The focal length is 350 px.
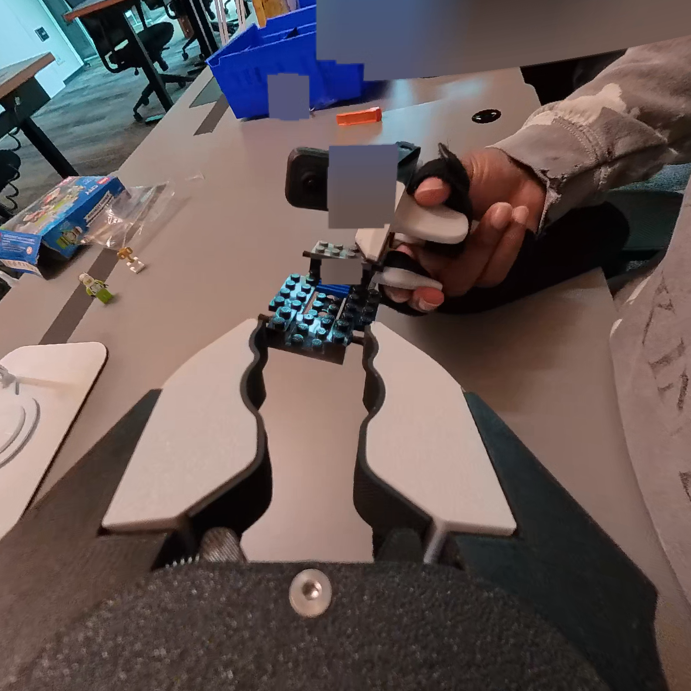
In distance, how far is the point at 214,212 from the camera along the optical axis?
50.3 cm

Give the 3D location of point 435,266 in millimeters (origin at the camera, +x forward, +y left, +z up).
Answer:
(249, -59, 54)

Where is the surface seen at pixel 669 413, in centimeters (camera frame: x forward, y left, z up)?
(19.1, -16.0, -3.5)

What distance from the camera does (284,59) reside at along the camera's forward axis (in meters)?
0.588

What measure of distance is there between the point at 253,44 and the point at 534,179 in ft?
2.550

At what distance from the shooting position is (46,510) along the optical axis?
57mm

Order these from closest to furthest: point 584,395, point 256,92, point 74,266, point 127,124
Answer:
point 584,395 → point 74,266 → point 256,92 → point 127,124

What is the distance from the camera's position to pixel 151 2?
7.740 ft

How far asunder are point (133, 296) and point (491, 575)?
1.588 ft

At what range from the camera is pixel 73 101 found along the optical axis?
400.7cm

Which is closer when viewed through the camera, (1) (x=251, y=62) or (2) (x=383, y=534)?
(2) (x=383, y=534)

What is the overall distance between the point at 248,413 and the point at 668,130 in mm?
343

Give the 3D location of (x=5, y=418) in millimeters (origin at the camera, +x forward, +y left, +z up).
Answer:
(332, 355, -76)

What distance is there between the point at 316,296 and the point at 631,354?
0.657 feet

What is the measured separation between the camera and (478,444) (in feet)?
0.264

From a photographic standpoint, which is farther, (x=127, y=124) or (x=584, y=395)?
(x=127, y=124)

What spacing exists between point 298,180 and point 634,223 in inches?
13.58

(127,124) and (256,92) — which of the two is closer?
(256,92)

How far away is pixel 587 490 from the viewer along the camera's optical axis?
22.4 cm

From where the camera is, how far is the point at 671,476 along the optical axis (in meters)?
0.192

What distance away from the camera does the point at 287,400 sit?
0.976 ft

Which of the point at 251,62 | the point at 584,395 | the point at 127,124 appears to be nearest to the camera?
the point at 584,395
